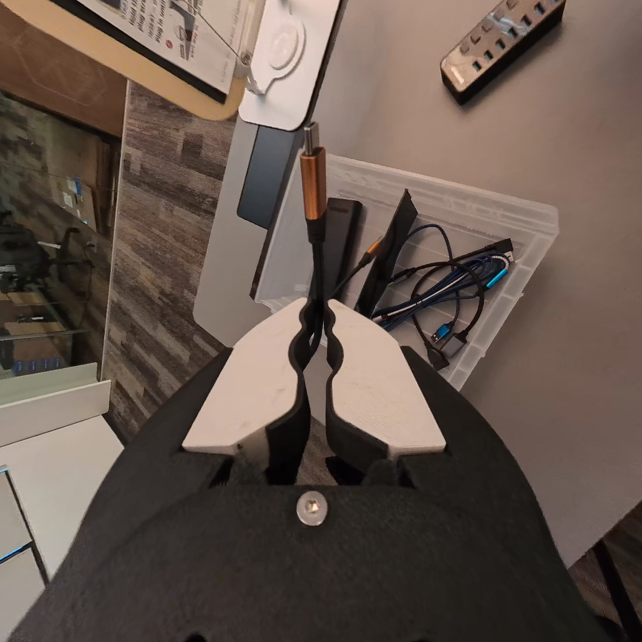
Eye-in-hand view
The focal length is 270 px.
**Could you check if the bin at (479, 215) is closer to the camera than 700mm?
1. No 2. Yes**
2.

**Could you check if point (319, 453) is closer to the camera than 1000mm?
1. Yes 2. No**
2.

**Could you check if point (188, 25) is closer to the camera than 550mm?
1. No 2. Yes**
2.

**Could you check if point (248, 71) is closer to the camera than 200mm?
1. No 2. Yes**
1.

**Could you check if point (308, 379) is closer to the camera than 300mm?
1. Yes 2. No**
2.

**Could you check if point (438, 72) is closer to the camera than 500mm?
1. Yes 2. No**
1.

**Tell me the distance from the viewpoint to point (323, 368).
1. 826mm 2. 270mm 3. 1446mm 4. 472mm**
4.

